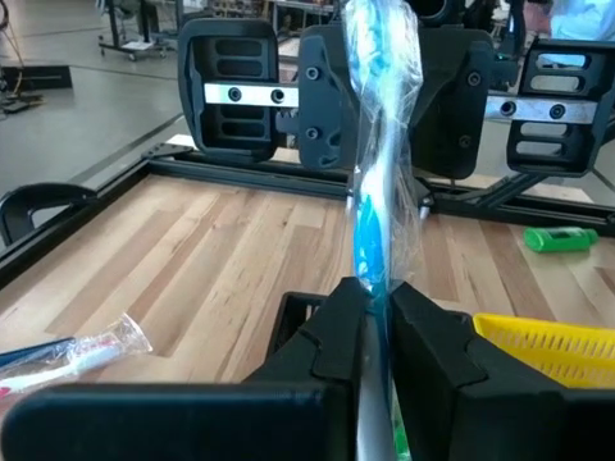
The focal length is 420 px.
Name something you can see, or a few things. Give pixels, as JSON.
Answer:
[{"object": "slim clear-wrapped blue stick", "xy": [374, 141]}]

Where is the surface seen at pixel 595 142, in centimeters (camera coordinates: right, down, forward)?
(12.5, -3.8, 17.2)

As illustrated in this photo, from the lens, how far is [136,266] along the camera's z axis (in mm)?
449

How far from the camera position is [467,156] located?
17.0 cm

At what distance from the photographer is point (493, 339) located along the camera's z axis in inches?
12.94

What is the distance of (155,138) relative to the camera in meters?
3.255

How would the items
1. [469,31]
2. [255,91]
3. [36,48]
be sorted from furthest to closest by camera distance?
[36,48] > [255,91] > [469,31]

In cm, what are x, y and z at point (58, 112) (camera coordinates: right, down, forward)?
(-209.0, -99.8, 362.1)

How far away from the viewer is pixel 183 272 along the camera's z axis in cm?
44.8

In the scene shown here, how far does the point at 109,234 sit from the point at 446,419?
19.92 inches

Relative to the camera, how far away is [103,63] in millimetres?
5105

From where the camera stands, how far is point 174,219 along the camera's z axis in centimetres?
54.0

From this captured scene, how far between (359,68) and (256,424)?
107mm

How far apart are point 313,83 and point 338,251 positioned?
13.56 inches

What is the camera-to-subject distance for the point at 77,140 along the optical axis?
3135 mm

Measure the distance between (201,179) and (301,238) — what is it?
0.216 m

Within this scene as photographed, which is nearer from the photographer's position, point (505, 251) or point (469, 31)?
point (469, 31)

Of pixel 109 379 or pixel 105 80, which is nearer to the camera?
pixel 109 379
